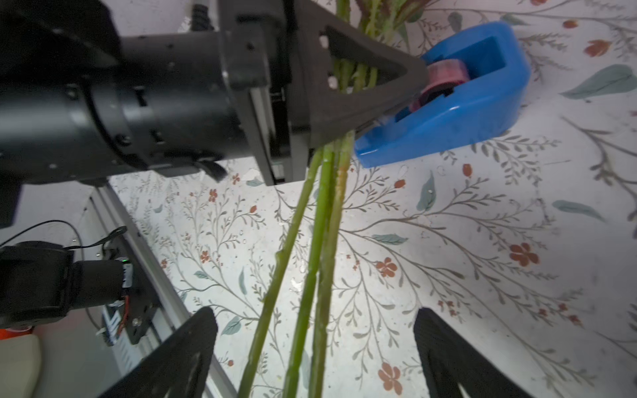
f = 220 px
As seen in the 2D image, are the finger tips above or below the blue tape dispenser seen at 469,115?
Below.

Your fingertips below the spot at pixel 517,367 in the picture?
No.

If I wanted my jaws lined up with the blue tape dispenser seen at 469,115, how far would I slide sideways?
Right 0.096 m.

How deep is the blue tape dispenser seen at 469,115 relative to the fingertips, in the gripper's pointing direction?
~0.085 m.

